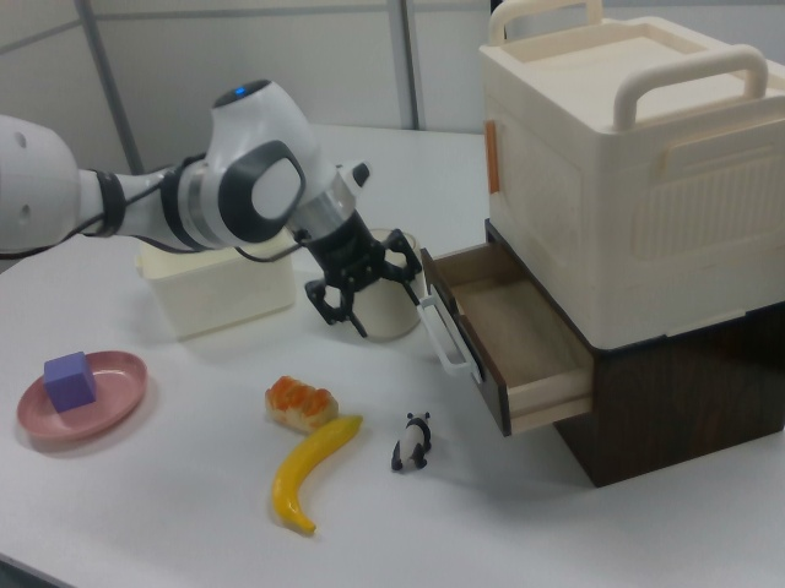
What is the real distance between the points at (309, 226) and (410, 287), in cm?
18.0
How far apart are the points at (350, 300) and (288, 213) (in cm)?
19.2
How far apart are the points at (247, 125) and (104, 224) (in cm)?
17.0
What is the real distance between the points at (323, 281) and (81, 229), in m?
0.301
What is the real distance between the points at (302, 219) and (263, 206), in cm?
9.8
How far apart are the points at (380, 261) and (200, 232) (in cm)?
24.4
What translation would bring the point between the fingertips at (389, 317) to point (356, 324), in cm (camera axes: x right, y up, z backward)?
-4.2, -0.7, 2.3
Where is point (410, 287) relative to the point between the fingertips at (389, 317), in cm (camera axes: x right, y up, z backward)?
2.7, 4.0, 2.4
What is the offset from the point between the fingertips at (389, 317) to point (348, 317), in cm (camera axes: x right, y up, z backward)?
-5.1, 0.1, 3.4
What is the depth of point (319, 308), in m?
0.924
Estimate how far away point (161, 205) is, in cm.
77.0
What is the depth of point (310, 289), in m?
0.915
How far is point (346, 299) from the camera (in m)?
0.923
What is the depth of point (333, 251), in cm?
86.2
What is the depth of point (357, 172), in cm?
87.8
